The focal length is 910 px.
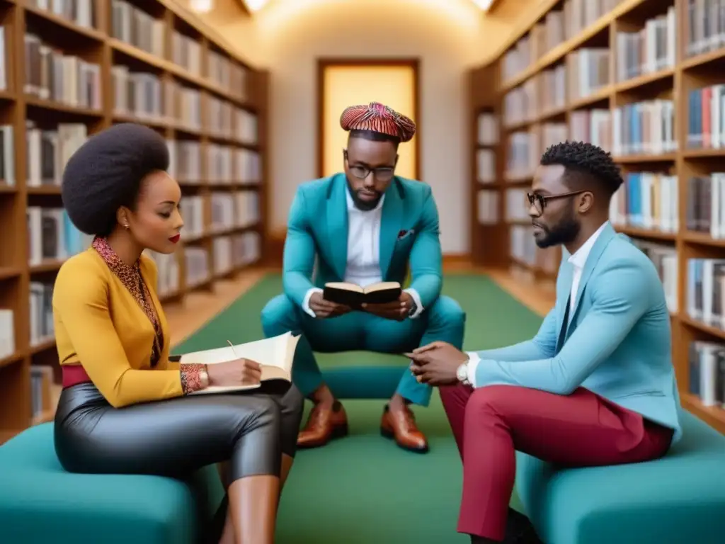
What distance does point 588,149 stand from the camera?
78.8 inches

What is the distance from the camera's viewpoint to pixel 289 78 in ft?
33.9

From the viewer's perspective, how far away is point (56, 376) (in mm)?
4172

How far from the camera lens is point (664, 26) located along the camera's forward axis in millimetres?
4309

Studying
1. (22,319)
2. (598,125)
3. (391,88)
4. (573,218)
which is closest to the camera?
(573,218)

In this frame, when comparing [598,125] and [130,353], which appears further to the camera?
[598,125]

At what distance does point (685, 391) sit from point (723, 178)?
0.90 m

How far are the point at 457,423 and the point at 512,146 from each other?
7.02 meters

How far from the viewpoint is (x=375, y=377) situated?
11.4 ft

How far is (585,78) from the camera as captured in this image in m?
5.86

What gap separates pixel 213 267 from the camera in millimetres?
7789

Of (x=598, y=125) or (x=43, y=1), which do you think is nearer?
(x=43, y=1)

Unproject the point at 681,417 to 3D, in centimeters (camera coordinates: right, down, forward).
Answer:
(77, 35, 220)

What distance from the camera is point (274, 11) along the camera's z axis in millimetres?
10281

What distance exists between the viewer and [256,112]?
396 inches

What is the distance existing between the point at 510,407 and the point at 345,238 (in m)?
1.42

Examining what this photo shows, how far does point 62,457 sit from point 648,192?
3.38 m

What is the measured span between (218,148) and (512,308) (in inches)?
118

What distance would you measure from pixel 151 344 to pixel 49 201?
266 cm

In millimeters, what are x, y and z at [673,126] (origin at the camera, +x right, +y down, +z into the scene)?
(1435, -671, 4180)

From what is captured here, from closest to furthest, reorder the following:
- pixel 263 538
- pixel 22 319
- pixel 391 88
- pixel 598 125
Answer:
1. pixel 263 538
2. pixel 22 319
3. pixel 598 125
4. pixel 391 88

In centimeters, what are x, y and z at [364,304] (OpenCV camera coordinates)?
(1, 10, 281)

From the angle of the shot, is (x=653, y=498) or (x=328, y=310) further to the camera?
(x=328, y=310)
